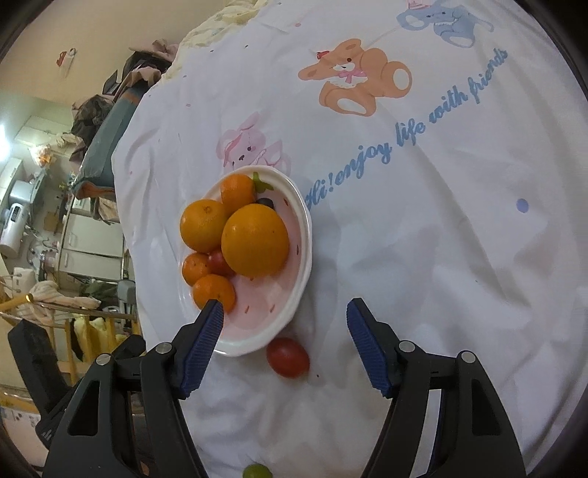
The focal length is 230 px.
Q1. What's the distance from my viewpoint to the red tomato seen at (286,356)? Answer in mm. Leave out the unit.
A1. 165

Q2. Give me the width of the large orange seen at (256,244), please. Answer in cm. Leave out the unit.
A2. 5.6

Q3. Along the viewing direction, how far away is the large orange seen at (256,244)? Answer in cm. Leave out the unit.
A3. 17.6

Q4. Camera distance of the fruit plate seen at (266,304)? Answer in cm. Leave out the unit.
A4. 20.7

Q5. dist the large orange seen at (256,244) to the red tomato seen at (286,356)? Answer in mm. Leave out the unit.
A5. 92

